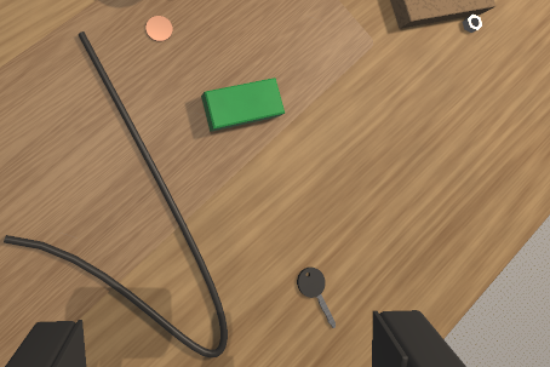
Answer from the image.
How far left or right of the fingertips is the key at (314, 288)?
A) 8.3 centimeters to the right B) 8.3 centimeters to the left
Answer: A) 8.3 centimeters to the right
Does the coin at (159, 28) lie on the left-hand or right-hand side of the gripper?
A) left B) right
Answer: A) left
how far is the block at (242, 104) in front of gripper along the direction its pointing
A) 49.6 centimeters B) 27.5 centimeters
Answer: B) 27.5 centimeters
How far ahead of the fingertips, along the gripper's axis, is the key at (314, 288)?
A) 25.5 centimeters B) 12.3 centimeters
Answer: A) 25.5 centimeters
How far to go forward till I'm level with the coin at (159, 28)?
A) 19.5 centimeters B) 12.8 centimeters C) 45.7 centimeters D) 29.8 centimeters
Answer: D) 29.8 centimeters
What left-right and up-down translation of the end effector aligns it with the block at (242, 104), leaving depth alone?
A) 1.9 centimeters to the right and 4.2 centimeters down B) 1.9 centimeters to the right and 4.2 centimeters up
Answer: B) 1.9 centimeters to the right and 4.2 centimeters up
